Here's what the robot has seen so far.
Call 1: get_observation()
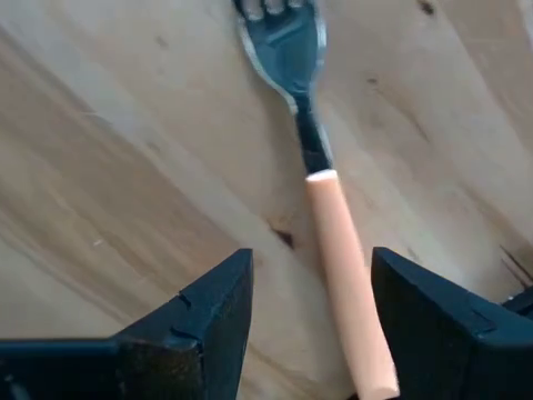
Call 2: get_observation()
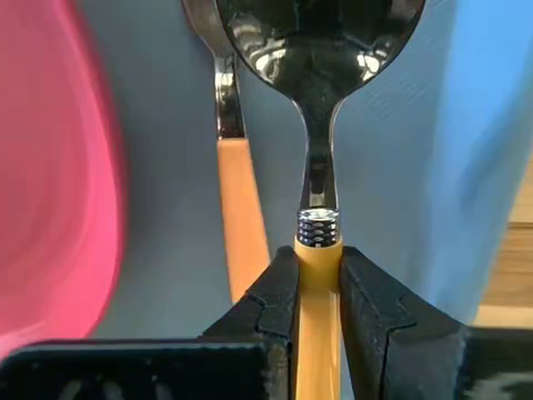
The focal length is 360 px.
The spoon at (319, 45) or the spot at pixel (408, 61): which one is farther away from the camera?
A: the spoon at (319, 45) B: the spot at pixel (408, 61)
B
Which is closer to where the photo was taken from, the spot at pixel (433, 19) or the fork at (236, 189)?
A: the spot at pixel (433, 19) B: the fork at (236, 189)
A
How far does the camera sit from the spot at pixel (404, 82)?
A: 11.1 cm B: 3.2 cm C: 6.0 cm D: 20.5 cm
A
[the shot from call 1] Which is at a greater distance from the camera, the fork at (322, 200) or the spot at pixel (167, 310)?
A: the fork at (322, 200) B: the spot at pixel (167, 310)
A
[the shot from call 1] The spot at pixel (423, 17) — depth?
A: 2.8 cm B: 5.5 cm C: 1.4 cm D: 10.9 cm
D
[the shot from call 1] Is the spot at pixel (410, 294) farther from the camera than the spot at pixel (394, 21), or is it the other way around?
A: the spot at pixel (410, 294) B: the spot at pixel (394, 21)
B
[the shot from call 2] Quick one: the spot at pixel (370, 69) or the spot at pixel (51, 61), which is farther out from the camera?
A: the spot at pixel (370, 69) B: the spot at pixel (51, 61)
B
